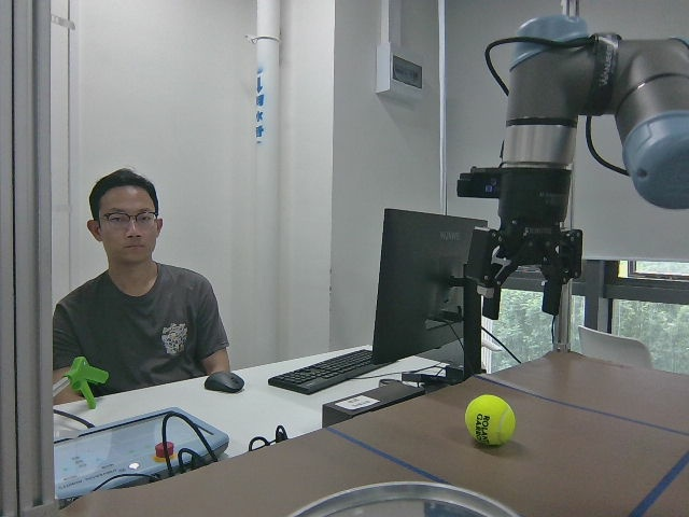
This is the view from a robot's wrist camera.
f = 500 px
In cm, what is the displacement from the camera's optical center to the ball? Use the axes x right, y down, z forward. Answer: 20.0, 21.6, 69.0
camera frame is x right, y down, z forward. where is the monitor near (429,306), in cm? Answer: 19.4, 10.5, 114.9
